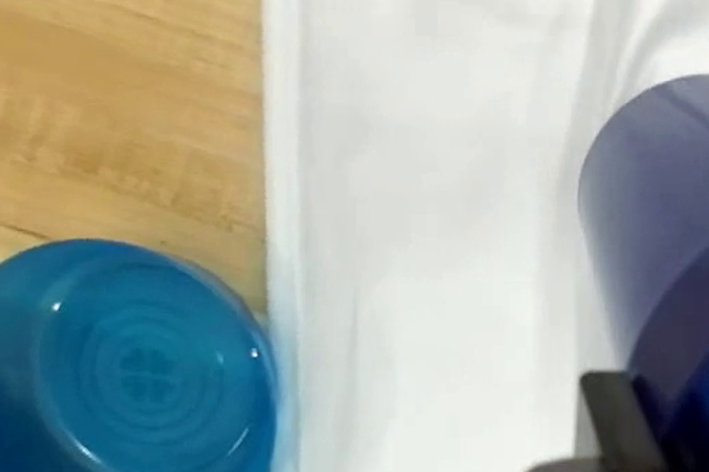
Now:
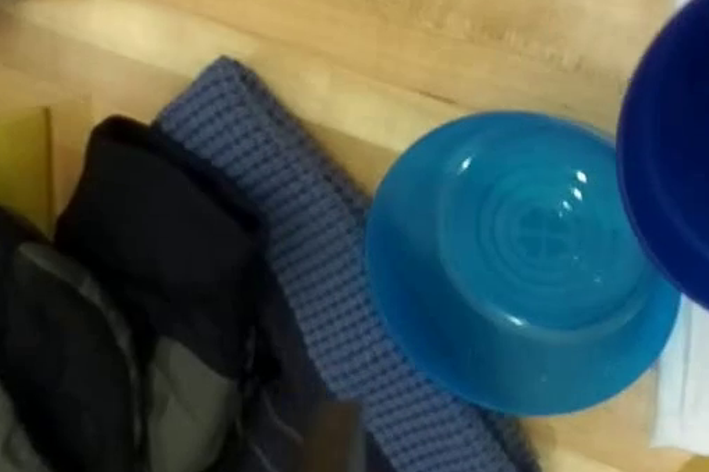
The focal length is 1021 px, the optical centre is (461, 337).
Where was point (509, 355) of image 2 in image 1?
out of view
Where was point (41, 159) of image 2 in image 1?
out of view
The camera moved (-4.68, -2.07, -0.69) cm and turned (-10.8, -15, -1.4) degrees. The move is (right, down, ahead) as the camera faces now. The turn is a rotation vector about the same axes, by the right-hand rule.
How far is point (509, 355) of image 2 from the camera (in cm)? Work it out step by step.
Same point in image 1: out of view, so can't triangulate
Depth: about 41.7 cm
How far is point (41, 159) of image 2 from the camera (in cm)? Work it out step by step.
Same point in image 1: out of view, so can't triangulate
Depth: about 46.8 cm
